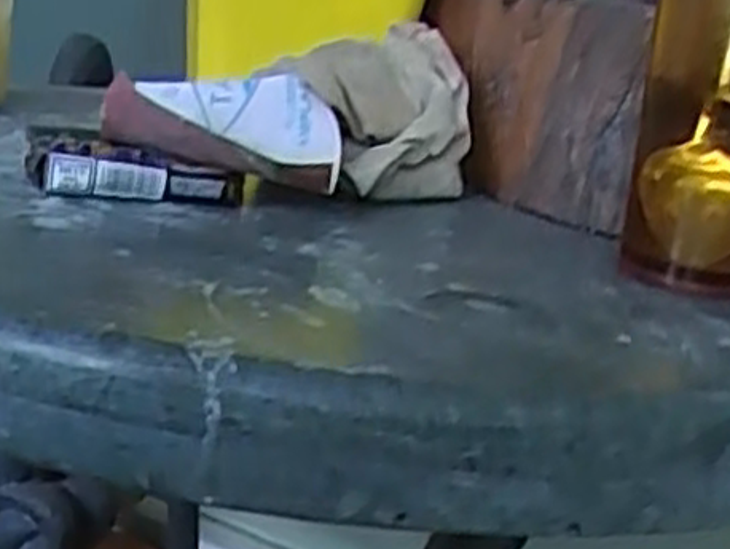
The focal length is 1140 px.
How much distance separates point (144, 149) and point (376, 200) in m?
0.114

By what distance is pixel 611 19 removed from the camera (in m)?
0.558

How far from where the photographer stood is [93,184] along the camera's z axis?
17.50 inches

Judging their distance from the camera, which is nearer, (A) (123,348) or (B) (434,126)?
(A) (123,348)

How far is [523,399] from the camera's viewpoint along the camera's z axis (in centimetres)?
32.0

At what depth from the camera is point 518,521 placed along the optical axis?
0.323 metres

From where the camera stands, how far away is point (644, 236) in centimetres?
47.3

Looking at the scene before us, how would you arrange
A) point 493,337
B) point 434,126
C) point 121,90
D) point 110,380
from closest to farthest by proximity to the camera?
point 110,380, point 493,337, point 121,90, point 434,126

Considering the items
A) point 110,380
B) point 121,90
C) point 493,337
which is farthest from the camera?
point 121,90

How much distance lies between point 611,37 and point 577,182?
0.230 feet

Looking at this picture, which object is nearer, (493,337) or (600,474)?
(600,474)

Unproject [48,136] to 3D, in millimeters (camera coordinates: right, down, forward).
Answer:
(-130, -57, 460)

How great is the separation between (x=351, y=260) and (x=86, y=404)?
0.483 ft

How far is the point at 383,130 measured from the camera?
0.523 metres

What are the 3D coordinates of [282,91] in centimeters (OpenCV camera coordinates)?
(-3.6, -7.9, 49.8)

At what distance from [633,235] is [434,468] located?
20.5 centimetres

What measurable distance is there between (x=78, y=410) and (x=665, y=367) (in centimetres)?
18.2

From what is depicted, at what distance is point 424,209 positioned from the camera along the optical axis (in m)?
0.544

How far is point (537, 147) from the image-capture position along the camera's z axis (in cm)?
56.6

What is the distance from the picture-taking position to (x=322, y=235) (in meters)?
0.453

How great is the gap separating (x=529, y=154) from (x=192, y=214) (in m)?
0.190

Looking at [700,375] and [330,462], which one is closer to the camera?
[330,462]

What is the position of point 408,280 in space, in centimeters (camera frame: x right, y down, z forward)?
(1.5, 0.2, 40.8)
